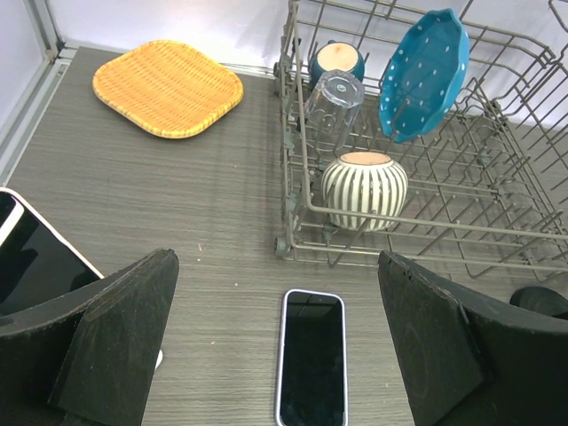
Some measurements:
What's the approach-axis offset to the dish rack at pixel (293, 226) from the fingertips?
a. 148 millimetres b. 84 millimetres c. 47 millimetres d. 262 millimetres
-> a
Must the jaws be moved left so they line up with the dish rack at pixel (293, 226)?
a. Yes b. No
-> b
